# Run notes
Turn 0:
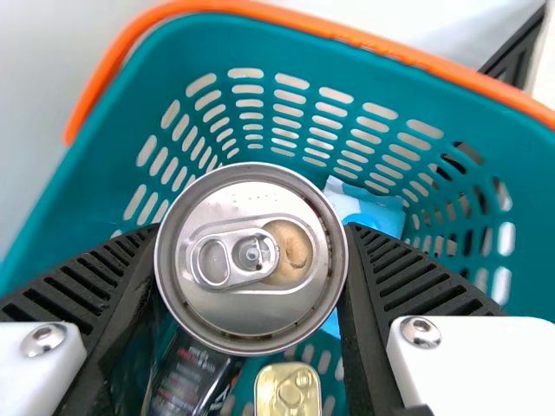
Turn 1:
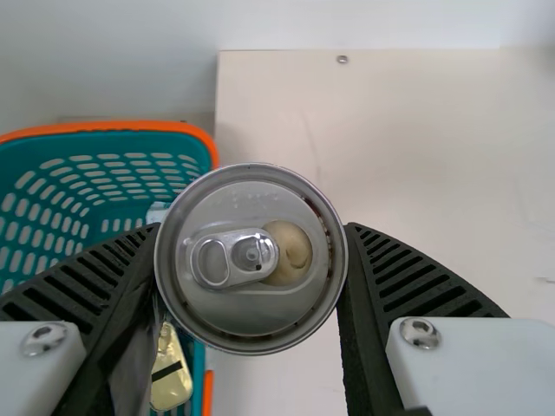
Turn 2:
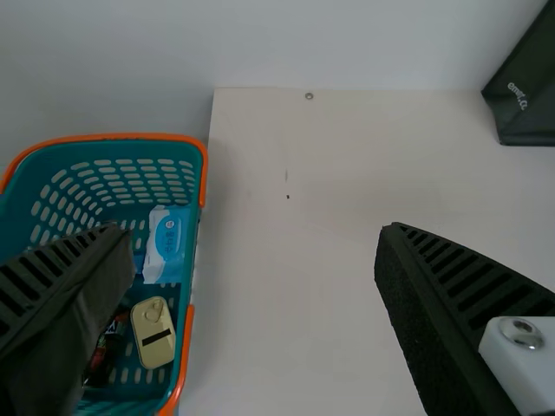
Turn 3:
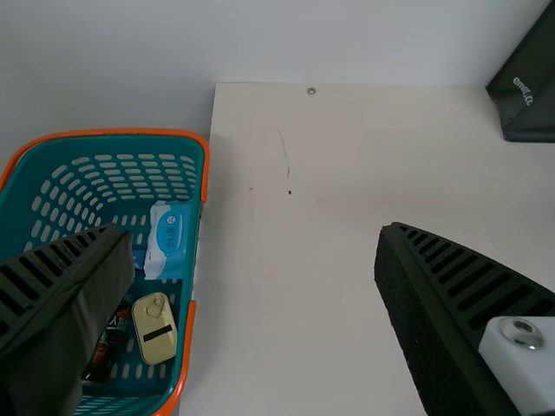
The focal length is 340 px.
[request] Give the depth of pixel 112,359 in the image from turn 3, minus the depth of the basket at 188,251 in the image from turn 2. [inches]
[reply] 3.7 inches
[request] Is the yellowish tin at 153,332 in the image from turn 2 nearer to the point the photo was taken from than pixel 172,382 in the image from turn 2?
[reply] no
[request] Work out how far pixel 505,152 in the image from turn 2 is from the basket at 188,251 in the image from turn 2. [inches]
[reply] 20.5 inches
